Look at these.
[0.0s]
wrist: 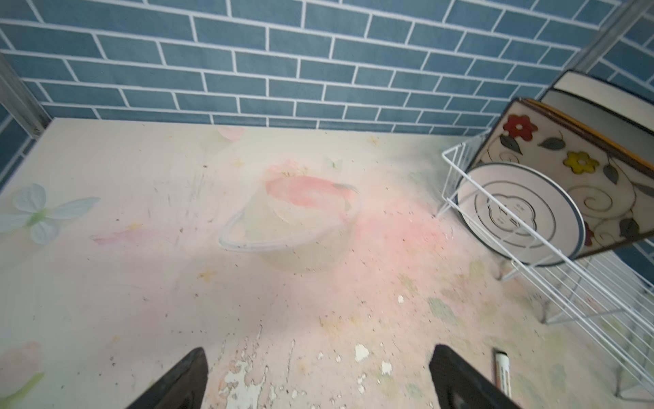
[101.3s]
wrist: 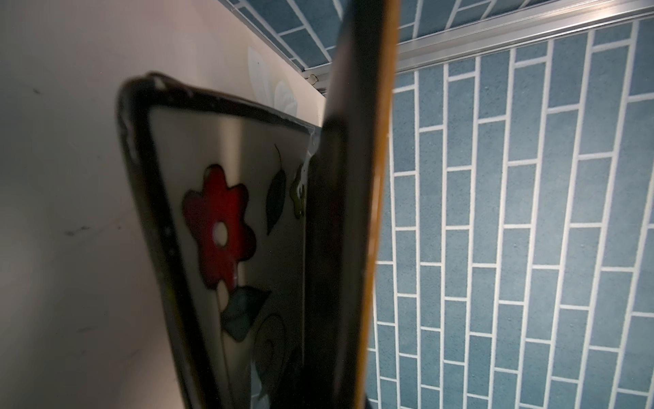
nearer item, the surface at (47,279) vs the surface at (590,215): surface at (47,279)
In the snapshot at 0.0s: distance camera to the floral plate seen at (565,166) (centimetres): 30.8
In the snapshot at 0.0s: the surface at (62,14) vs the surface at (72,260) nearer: surface at (72,260)
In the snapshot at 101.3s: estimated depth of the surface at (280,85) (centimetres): 20.8
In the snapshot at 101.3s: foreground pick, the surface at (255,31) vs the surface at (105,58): surface at (105,58)
